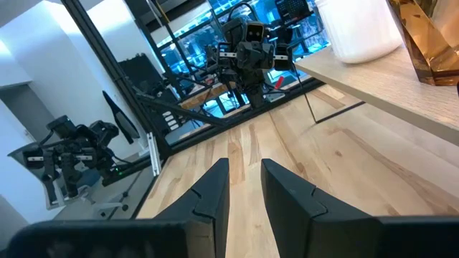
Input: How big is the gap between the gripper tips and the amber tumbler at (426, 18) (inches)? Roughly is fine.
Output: The amber tumbler at (426, 18) is 7 inches away.
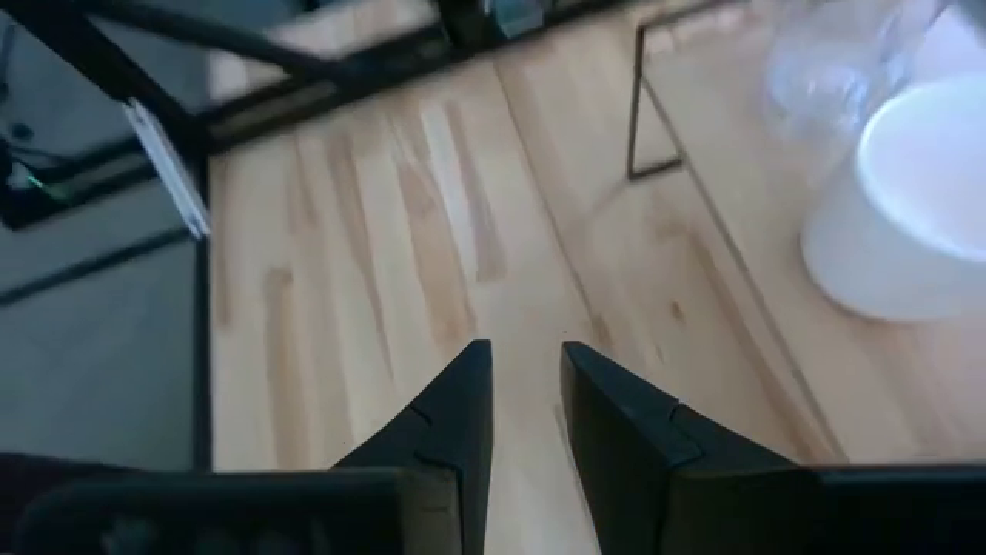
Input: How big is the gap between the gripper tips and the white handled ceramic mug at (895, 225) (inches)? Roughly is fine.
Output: The white handled ceramic mug at (895, 225) is 7 inches away.
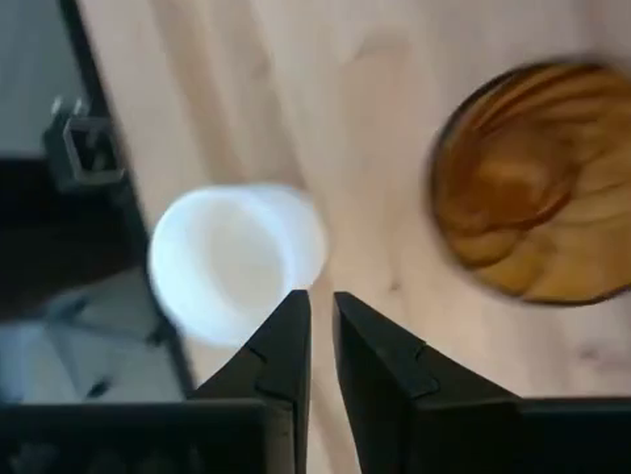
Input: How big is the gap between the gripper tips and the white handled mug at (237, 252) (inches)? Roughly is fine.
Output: The white handled mug at (237, 252) is 7 inches away.
